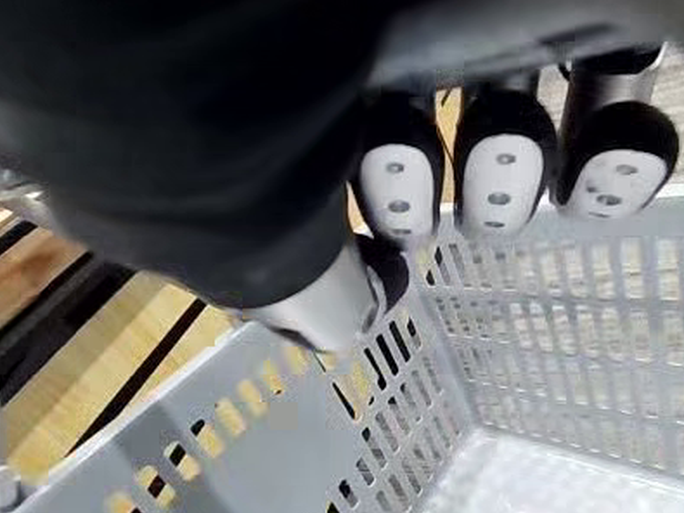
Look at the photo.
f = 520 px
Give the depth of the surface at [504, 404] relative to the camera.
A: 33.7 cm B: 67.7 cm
A
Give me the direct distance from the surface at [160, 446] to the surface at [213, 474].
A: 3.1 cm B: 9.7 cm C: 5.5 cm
A
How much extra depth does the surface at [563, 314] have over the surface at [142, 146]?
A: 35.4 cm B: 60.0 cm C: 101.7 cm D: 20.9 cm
D
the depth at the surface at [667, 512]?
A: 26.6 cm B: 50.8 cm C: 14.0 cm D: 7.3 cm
A
